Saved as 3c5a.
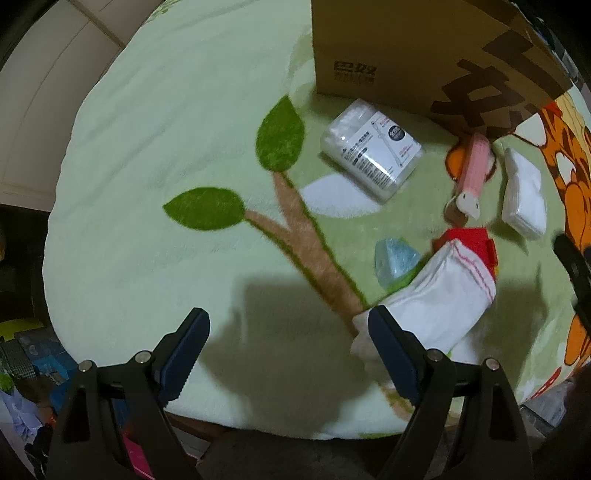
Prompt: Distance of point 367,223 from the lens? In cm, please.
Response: ~19.1 centimeters

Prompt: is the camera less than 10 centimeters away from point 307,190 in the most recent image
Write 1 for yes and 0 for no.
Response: 0

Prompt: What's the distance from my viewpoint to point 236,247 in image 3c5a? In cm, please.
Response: ~20.5 centimeters

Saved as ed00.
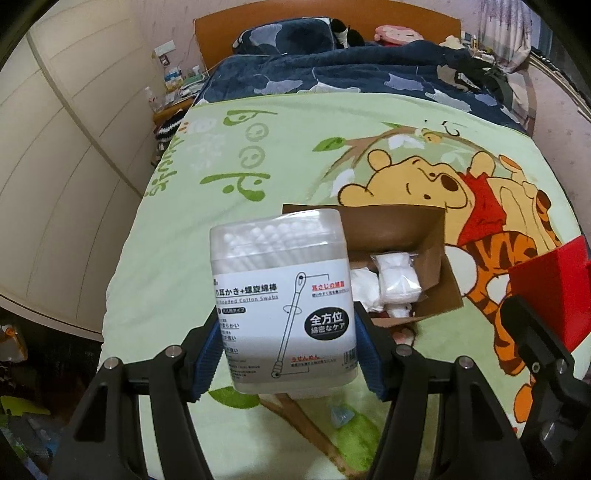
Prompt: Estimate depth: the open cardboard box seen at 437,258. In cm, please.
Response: ~26.4 centimeters

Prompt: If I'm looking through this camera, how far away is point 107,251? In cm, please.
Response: ~92.6 centimeters

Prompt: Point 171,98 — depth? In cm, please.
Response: ~120.3 centimeters

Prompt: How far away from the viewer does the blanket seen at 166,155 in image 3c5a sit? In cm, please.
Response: ~22.3 centimeters

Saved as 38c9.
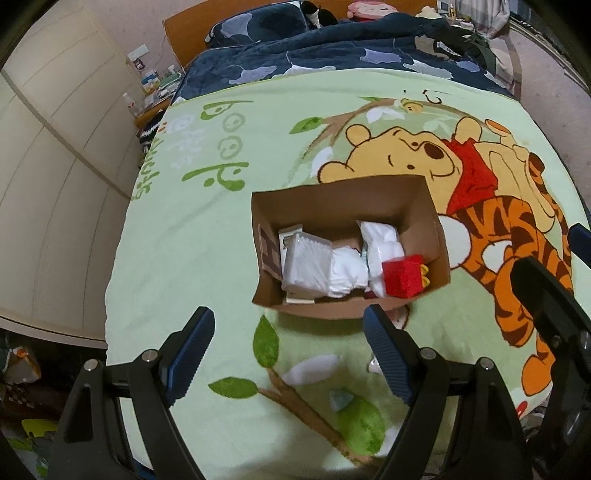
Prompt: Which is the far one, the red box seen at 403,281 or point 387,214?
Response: point 387,214

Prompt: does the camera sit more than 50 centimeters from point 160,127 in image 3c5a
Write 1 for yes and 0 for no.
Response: 0

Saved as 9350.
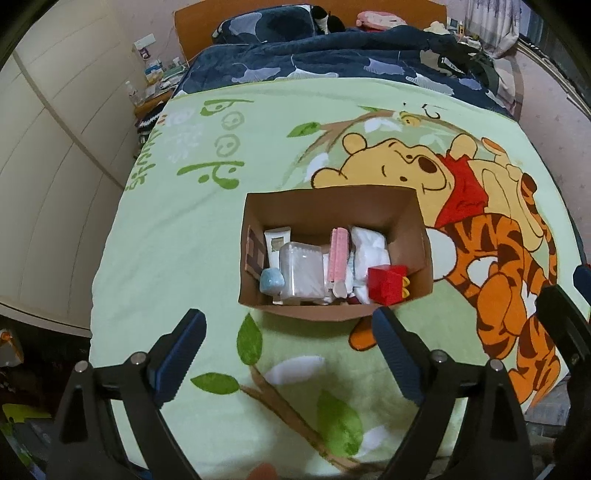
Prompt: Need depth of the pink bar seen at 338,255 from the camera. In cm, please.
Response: ~33.3 centimeters

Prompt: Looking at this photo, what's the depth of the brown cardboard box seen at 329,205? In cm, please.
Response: ~31.0 centimeters

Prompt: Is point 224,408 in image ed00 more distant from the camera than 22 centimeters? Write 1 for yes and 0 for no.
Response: 1

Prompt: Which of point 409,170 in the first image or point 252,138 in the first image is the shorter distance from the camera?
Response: point 409,170 in the first image

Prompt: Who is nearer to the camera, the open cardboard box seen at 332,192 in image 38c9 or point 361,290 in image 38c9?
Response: the open cardboard box seen at 332,192 in image 38c9

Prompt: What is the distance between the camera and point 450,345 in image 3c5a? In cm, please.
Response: ~13.8 centimeters

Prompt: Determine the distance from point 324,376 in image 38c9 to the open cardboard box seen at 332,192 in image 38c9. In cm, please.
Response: ~28.6 centimeters

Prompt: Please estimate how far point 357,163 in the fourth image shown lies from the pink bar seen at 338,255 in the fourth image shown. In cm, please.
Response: ~25.0 centimeters

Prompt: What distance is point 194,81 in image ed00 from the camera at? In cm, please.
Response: ~117.3 centimeters

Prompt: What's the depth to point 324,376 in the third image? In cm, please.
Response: ~33.1 centimeters

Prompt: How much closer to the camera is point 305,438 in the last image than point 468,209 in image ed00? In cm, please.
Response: 9.7 centimeters

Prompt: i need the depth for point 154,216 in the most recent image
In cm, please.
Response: ~51.2 centimeters

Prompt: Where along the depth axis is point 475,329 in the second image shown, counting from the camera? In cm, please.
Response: ~29.8 centimeters

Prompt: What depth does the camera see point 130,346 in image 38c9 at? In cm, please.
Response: ~42.6 centimeters

